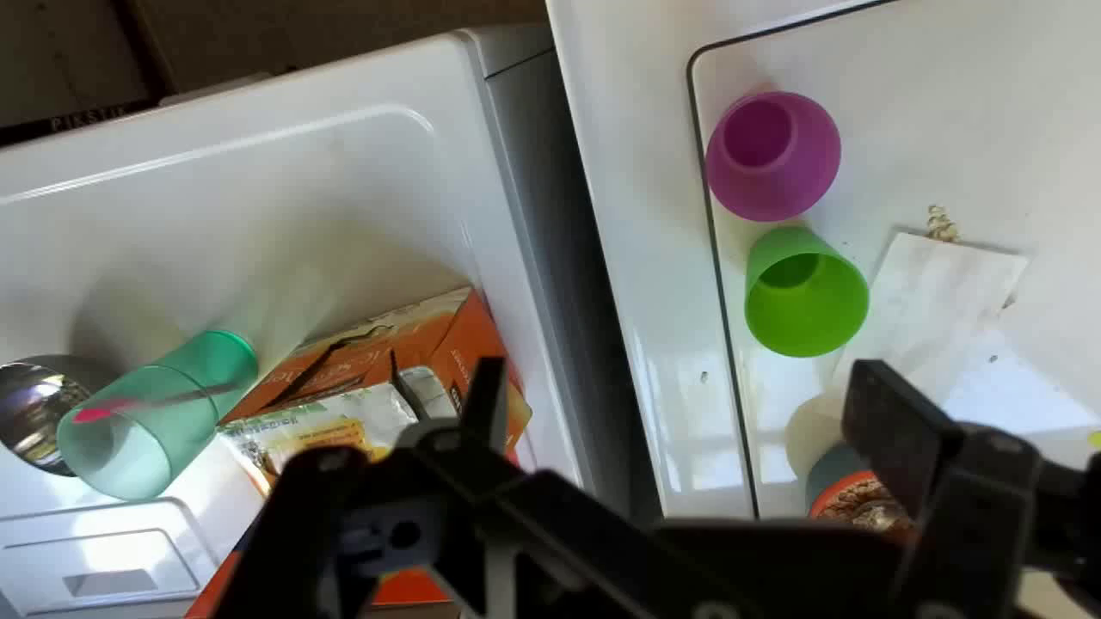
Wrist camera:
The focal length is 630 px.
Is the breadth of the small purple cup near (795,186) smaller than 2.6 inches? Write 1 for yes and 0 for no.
0

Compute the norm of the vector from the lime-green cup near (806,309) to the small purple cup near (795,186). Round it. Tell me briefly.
Roughly 4 inches.

